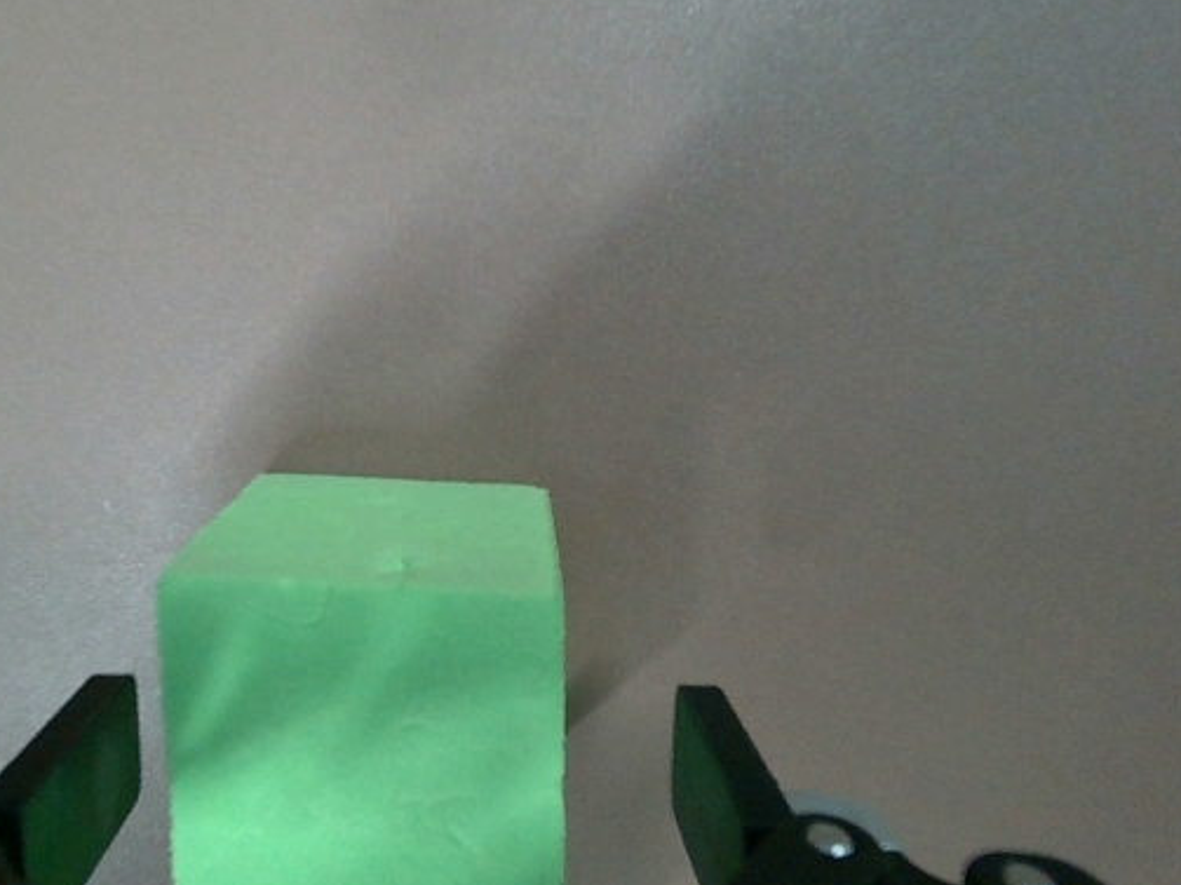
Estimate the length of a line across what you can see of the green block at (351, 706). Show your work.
Real span ≈ 5.8 cm
Endpoints: (165, 706), (562, 706)
Span in pixels = 562 - 165 = 397 px
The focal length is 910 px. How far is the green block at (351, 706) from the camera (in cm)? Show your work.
Distance from the camera = focal length × real span / span in pixels = 910 × 5.8 / 397 = 13.3 cm
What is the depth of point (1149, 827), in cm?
19.3
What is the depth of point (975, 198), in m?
0.18
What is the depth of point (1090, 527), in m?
0.18
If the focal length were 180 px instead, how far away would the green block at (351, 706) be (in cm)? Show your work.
Distance from the camera = focal length × real span / span in pixels = 180 × 5.8 / 397 = 2.6 cm
